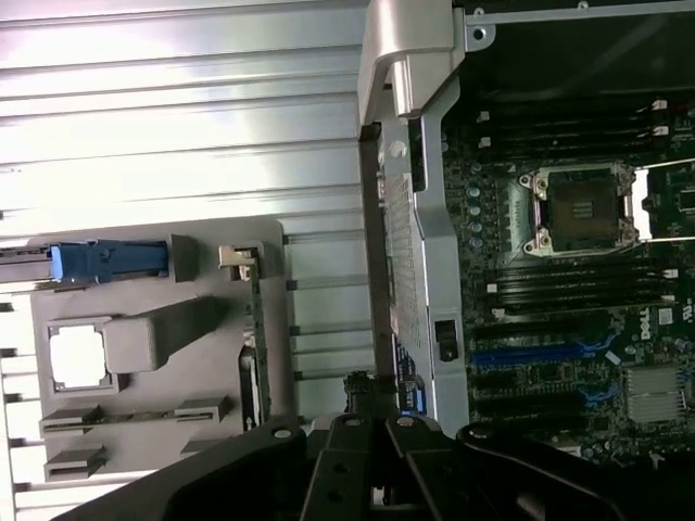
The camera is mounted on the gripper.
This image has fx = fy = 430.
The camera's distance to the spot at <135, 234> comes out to 36.1 cm.
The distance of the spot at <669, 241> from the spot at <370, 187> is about 25.5 cm.
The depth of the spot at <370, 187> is 35.2 cm.
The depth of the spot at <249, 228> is 36.5 cm.
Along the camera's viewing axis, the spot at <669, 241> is 35.5 cm out.
